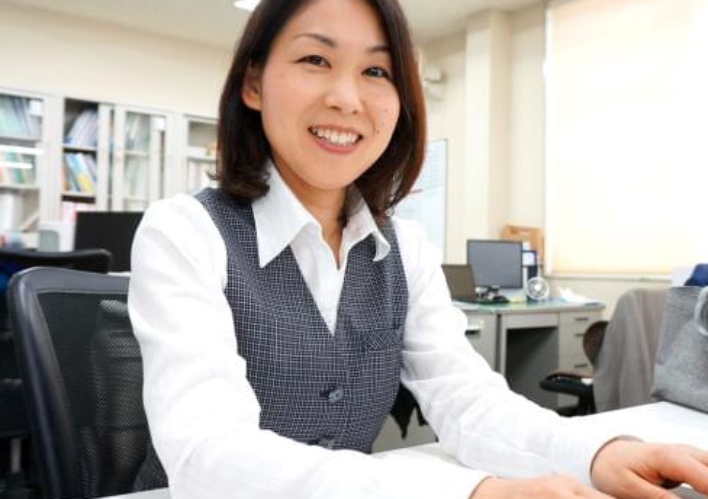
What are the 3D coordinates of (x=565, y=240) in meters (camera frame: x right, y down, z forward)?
(1.57, -0.07, 4.99)

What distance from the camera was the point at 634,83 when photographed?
4523 mm

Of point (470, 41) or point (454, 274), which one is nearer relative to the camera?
point (454, 274)

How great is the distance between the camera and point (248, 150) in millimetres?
1019

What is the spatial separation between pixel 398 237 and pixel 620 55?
164 inches

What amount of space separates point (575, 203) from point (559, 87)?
0.88 m

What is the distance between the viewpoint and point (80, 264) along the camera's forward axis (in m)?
2.33

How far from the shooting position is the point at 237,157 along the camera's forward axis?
101cm

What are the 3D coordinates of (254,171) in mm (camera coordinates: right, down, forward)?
(-140, -110, 977)

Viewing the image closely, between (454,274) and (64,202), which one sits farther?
(64,202)

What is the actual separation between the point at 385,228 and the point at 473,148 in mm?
4533

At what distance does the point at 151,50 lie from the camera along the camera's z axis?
6.09m

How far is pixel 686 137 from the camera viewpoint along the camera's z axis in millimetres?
4209

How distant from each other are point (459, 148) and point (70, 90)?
10.6 feet

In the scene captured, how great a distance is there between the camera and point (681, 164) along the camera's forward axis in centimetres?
425

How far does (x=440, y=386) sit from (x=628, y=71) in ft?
13.9

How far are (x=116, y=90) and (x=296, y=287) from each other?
5514 millimetres

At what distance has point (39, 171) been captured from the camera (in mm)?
5479

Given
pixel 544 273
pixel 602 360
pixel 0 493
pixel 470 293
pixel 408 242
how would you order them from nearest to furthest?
pixel 408 242
pixel 0 493
pixel 602 360
pixel 470 293
pixel 544 273

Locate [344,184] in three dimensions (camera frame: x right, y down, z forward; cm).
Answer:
(-1, -9, 98)

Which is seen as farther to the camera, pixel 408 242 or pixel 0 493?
pixel 0 493

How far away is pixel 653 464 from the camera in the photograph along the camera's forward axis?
658 mm

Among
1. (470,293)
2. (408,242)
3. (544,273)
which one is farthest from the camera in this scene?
(544,273)
